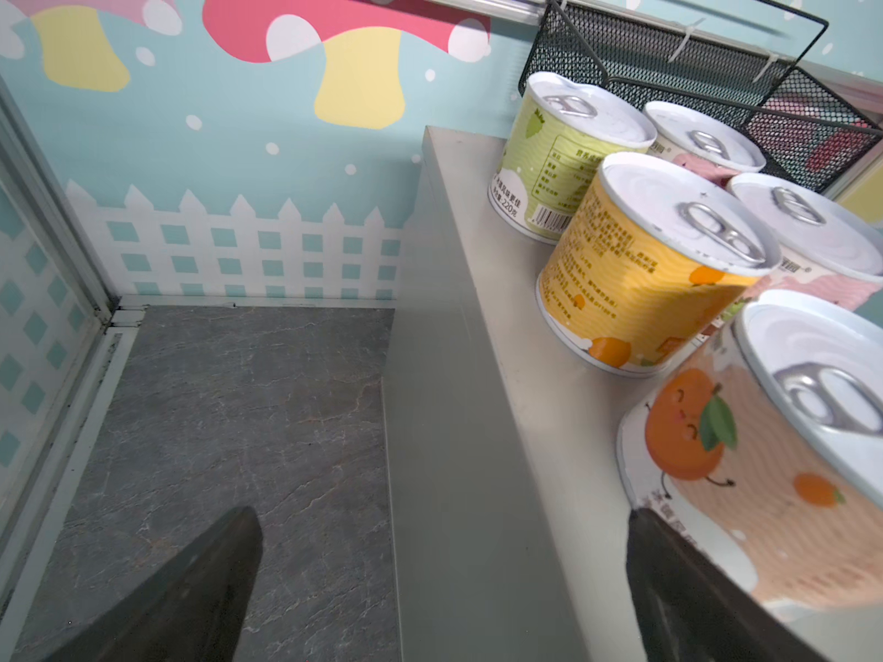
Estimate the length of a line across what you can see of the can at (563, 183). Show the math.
Real size ≈ 9.0 cm
Edges: (543, 241), (598, 88)
Size in pixels = √((598 - 543)² + (241 - 88)²) = 163 px
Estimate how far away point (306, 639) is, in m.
0.350
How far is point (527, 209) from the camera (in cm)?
21.5
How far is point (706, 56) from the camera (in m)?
0.446
